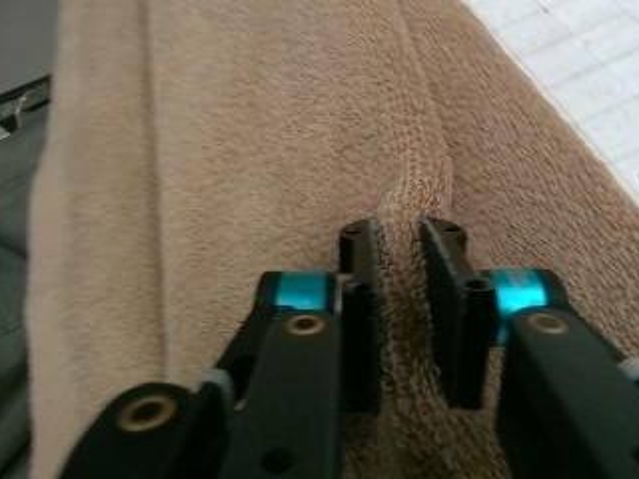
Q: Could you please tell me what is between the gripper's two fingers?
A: A fold of the brown cloth
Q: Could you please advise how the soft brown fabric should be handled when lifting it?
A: Pinch the raised fold firmly and lift slowly so the fabric doesn't slip or snag.
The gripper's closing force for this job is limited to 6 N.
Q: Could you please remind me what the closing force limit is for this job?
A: 6 N
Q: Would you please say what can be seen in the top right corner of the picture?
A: It is a white surface marked with faint grid-like lines.
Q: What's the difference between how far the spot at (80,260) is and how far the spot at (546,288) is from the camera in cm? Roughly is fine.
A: I'd say 10 cm.
